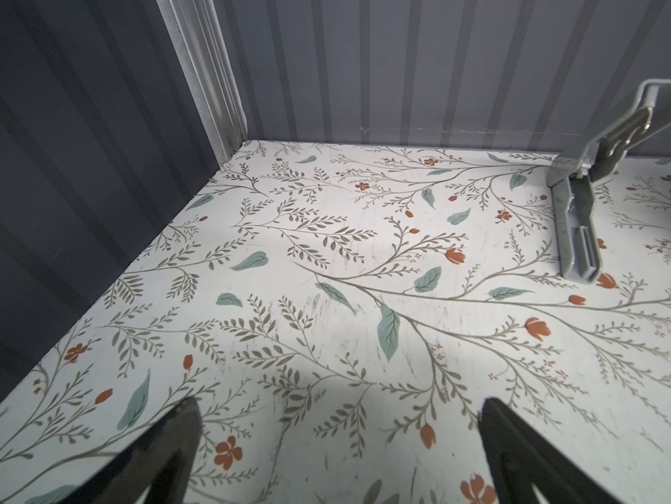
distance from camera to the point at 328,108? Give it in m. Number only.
0.392
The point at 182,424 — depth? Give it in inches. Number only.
3.3
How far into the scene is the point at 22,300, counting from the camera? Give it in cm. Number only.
23.4
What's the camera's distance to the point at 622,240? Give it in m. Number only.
0.225
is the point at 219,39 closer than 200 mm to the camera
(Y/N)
N.
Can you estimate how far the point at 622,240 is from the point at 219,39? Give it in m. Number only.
0.478
